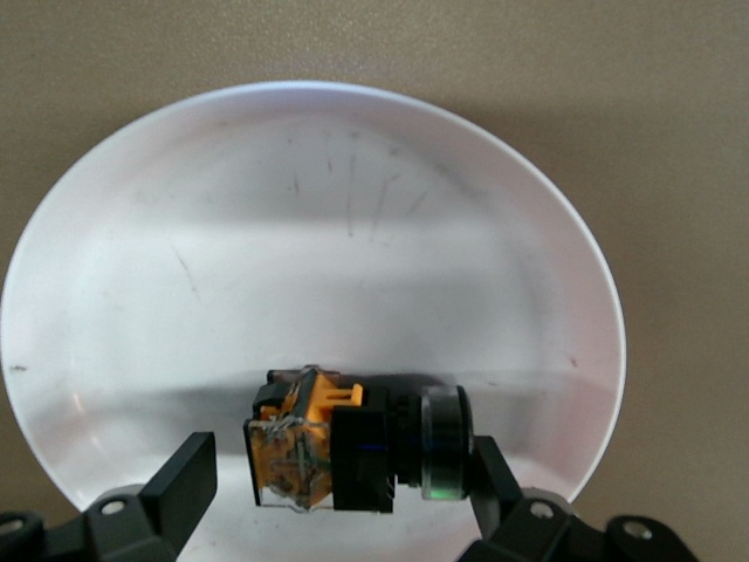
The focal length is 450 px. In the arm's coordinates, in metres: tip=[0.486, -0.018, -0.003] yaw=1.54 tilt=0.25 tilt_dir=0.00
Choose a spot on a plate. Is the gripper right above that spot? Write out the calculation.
Plate: at (255, 228)
Going straight down, the gripper lands at: (347, 448)
Offset right in the image ≈ -0.025 m
Offset up in the image ≈ 0.081 m
Image right, in the arm's axes = (cos(yaw), sin(yaw)) = (cos(1.54), sin(1.54)) = (0.031, 1.000)
Image up, in the arm's axes = (-sin(yaw), cos(yaw)) = (-1.000, 0.031)
Move = offset right × image right + offset up × image up = -0.025 × (0.031, 1.000) + 0.081 × (-1.000, 0.031) = (-0.082, -0.022) m
Target = tip + move = (0.486, -0.018) + (-0.082, -0.022) = (0.404, -0.040) m
Length of the move = √((-0.082)² + (-0.022)²) = 0.085 m
Lined up (within 0.02 m)? 0.085 ≥ 0.02, so no
